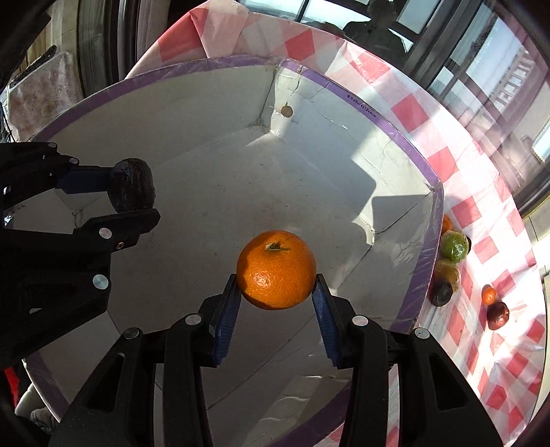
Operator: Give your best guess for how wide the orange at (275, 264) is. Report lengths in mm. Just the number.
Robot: 41
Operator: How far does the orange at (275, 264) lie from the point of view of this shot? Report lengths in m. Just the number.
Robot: 0.100
